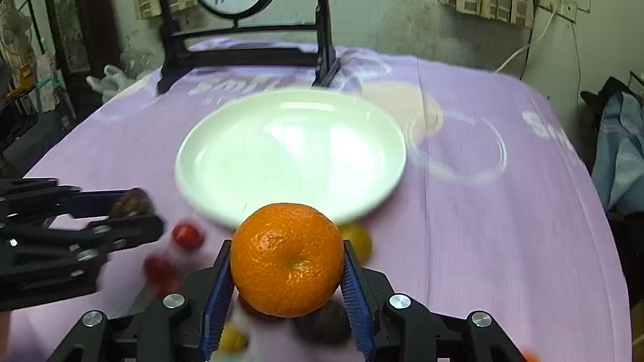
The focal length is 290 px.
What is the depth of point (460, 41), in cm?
82.6
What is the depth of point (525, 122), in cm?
32.6
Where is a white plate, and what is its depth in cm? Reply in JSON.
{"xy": [323, 149], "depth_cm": 33.8}
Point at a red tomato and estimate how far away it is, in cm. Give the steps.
Pixel: (188, 236)
Opposite edges: (175, 224), (198, 248)
Size in the image = sqrt((198 - 175)^2 + (248 - 224)^2) = 33 px
Real size ≈ 3.0 cm
Depth = focal length * real size / size in the image = 290 * 3.0 / 33 = 26.4 cm
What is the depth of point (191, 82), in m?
0.549
